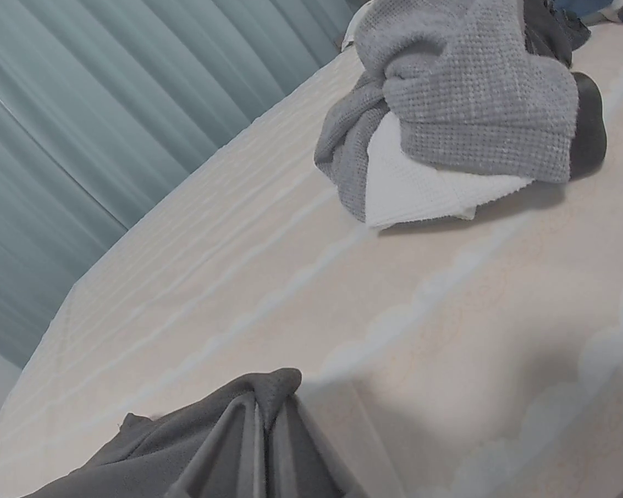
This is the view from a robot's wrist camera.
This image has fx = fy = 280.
Question: In this picture, how far from the camera is the point at (490, 151)?
Options: 0.117 meters | 0.209 meters
Answer: 0.117 meters

Question: Guess how far the point at (163, 154) is from the lens.
Options: 0.588 meters | 1.122 meters
Answer: 1.122 meters

Question: What is the depth value of the point at (83, 259)?
Options: 0.856 meters | 1.206 meters
Answer: 1.206 meters

Question: Please compute the straight-line distance between the point at (490, 151) and the point at (56, 277).
Options: 1.868 meters | 1.244 meters
Answer: 1.868 meters

Question: Is the separation between the point at (21, 151) and the camera under 1.8 meters?
Options: No | Yes
Answer: Yes

Question: From this vantage point, how far off is the point at (56, 277)?
Options: 1.840 meters | 1.201 meters
Answer: 1.201 meters

Question: From where the camera sits, does the point at (171, 219) lie nearer than the point at (47, 284)?
Options: Yes | No
Answer: Yes

